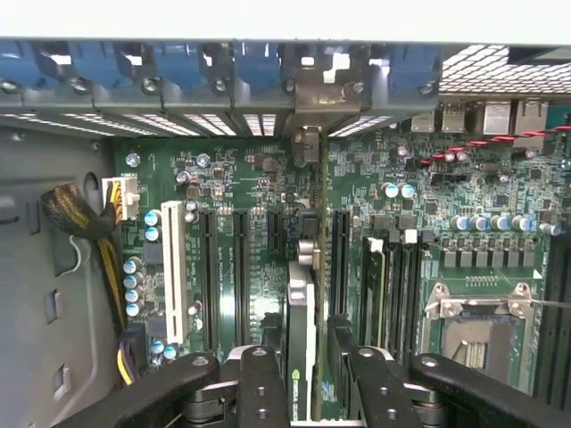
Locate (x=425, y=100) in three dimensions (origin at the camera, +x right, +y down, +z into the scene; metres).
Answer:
(0.042, -0.036, 0.105)

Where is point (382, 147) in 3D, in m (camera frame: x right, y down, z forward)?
(0.060, -0.044, 0.216)

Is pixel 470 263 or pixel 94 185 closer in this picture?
pixel 94 185

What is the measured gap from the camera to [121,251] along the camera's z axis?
8.55 inches

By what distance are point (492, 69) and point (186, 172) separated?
16.3 cm

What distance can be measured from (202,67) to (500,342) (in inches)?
9.94

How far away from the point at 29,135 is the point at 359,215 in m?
0.174

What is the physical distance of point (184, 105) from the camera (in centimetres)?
10.4

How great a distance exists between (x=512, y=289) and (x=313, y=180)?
153mm

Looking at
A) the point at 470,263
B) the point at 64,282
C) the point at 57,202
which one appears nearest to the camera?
the point at 57,202

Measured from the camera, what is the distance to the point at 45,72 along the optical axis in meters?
0.092

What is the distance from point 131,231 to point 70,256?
0.155 feet

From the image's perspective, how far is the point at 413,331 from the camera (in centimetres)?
23.1

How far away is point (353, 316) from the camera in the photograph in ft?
0.751

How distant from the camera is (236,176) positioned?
0.215 meters

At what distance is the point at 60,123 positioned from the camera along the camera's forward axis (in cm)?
13.6

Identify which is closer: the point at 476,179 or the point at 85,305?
the point at 85,305

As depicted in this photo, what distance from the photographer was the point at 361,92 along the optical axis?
10.4 centimetres

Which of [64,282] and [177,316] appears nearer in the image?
[64,282]

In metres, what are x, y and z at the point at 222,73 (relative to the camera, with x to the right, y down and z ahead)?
(-0.018, -0.041, 0.100)

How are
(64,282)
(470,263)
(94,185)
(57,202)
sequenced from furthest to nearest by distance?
(470,263) → (94,185) → (64,282) → (57,202)

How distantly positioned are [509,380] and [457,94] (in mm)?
198

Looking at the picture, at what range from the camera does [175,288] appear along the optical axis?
0.211 meters
